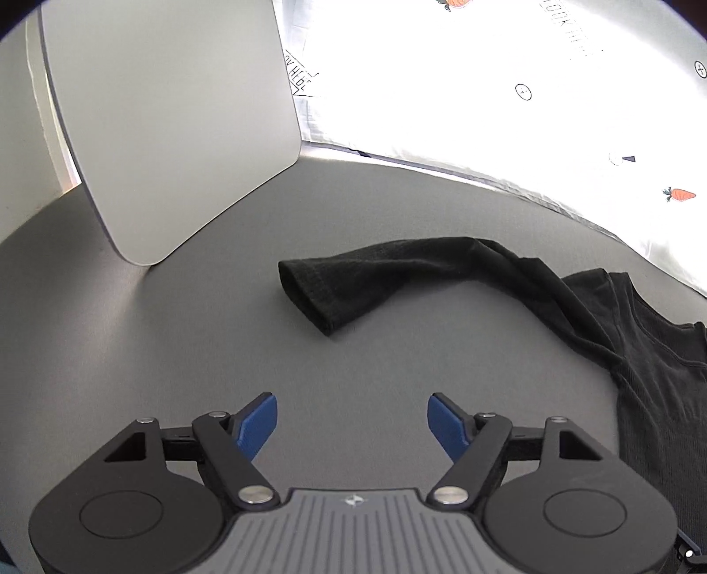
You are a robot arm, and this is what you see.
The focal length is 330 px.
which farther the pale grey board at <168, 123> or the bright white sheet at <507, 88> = bright white sheet
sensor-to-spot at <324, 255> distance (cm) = 34.8
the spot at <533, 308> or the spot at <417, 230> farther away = spot at <417, 230>
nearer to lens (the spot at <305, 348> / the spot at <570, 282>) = spot at <305, 348>
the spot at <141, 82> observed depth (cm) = 23.0
